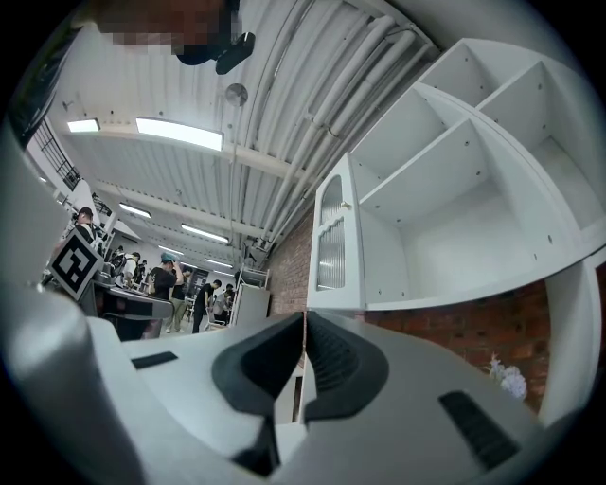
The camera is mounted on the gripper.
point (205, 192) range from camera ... 8 feet
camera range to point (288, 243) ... 8 feet
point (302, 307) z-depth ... 4 feet
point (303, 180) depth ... 5 feet
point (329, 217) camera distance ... 2 feet
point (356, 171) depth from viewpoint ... 2 feet
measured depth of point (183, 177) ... 7 feet
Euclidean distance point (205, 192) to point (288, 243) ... 6 feet
